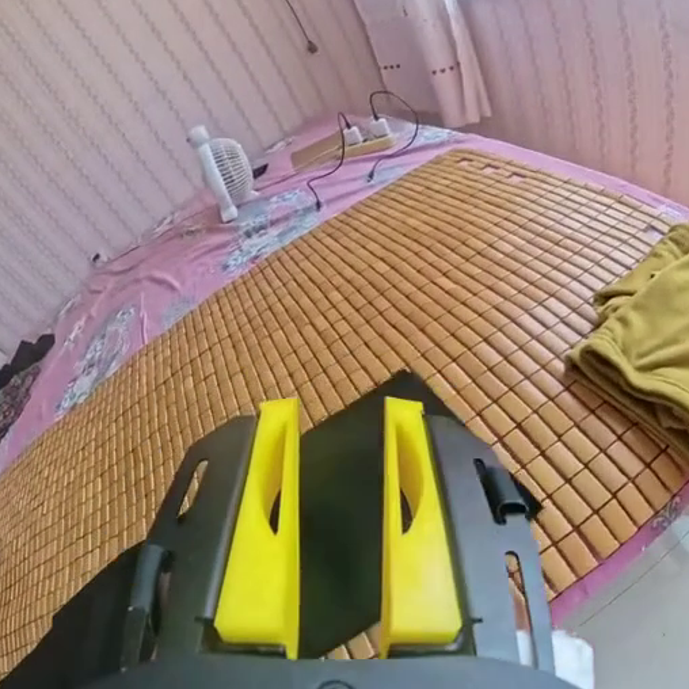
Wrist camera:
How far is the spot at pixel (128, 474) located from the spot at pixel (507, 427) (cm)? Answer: ~61.1 cm
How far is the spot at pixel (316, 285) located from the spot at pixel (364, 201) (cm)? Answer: ~30.3 cm
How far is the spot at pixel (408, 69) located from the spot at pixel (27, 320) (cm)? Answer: ~231.5 cm
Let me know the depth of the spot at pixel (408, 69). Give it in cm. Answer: The depth is 154.0 cm.
